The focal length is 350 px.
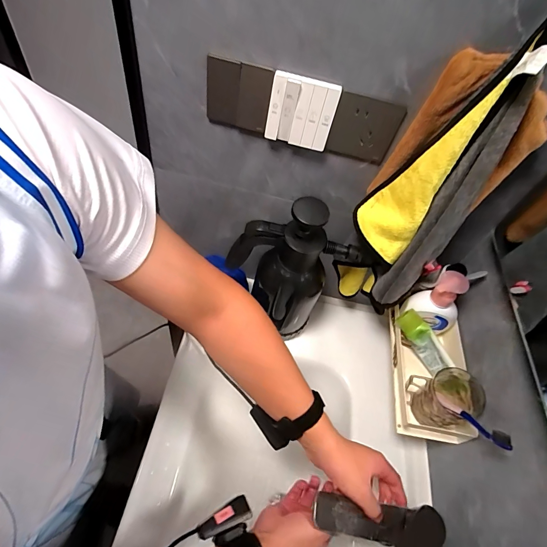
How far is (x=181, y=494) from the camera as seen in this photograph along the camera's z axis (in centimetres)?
57.7

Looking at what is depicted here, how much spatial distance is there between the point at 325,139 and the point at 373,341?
1.464 feet

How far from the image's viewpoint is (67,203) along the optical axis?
235 mm

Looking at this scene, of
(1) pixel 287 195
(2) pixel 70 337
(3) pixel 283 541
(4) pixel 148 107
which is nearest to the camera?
(2) pixel 70 337

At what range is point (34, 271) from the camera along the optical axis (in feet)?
0.762

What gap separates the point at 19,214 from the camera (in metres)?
0.210

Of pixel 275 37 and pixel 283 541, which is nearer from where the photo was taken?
pixel 275 37

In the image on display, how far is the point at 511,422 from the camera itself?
47.1 cm

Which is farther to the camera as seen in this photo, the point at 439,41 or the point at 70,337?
the point at 439,41

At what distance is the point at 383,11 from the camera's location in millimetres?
362

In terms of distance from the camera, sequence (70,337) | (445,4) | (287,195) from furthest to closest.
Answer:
(287,195), (445,4), (70,337)

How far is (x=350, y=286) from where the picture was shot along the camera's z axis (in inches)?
26.05

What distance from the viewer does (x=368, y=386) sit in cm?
68.1

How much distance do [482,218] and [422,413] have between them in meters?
0.334

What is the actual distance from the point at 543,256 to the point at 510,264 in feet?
0.157

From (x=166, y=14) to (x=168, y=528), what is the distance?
71.4 centimetres

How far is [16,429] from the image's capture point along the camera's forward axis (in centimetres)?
27.2

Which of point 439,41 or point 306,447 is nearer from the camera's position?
point 439,41

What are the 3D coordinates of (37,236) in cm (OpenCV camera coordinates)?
(-15.2, -2.4, 22.2)

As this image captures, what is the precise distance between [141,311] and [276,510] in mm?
1302

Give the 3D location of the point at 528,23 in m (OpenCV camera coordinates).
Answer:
(0.257, -0.252, 0.349)

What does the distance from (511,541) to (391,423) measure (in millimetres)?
248

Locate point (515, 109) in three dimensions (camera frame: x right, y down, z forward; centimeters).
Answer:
(26.6, -17.9, 38.0)
